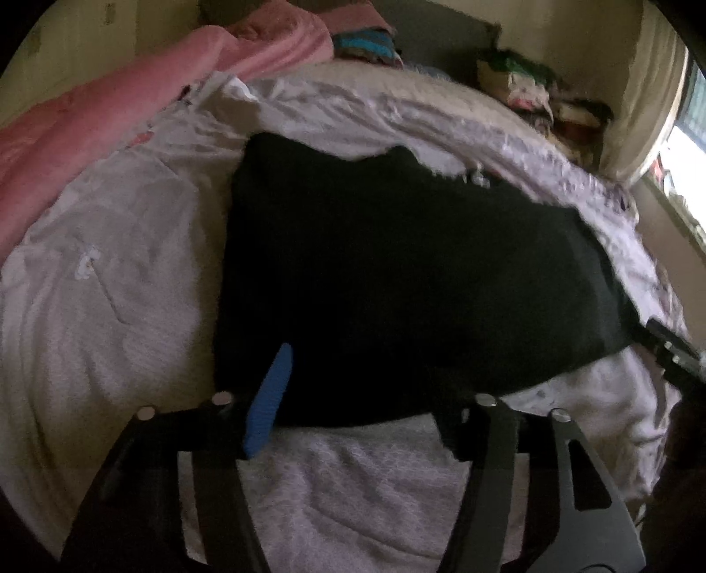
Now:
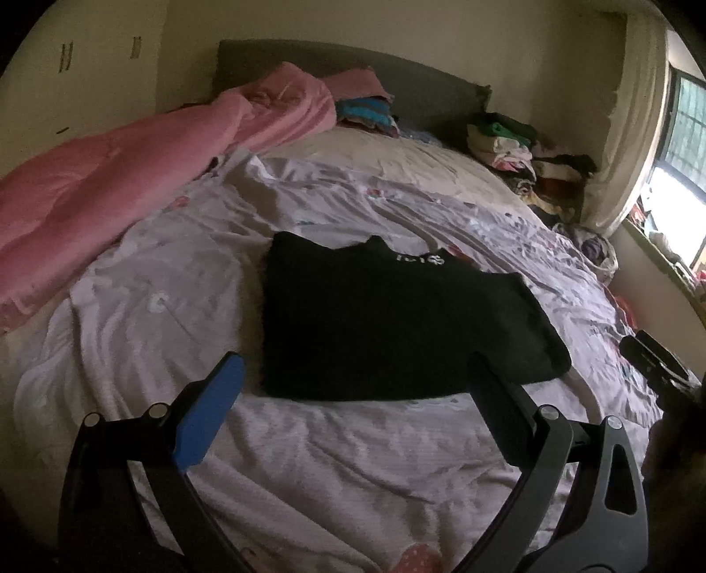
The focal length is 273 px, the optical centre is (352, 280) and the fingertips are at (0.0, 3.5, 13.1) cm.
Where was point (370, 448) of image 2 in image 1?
[427, 507]
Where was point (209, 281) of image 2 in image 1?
[152, 222]
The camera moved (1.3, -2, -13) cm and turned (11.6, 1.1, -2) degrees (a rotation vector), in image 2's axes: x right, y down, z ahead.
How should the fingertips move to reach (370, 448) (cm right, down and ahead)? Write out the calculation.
In image 1: (427, 507)
Lens distortion: too large to triangulate
Estimated depth ≈ 19.9 cm
Right of the camera ≈ 1.5 cm
Down from the camera ≈ 14.3 cm
Offset = (right, down, depth) - fingertips = (1.5, 14.3, 19.9) - (0.0, 3.5, 13.1) = (1.5, 10.8, 6.8) cm
Would the fingertips close on that exact spot? no
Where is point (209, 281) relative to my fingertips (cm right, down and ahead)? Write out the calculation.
In image 1: (152, 222)
Lens distortion: too large to triangulate
Estimated depth ≈ 30.9 cm
Right of the camera ≈ -18.0 cm
Down from the camera ≈ 0.2 cm
Offset = (right, down, depth) - fingertips = (-18.0, 0.2, 30.9) - (0.0, 3.5, 13.1) = (-18.0, -3.3, 17.8) cm
Would the fingertips close on that exact spot? no
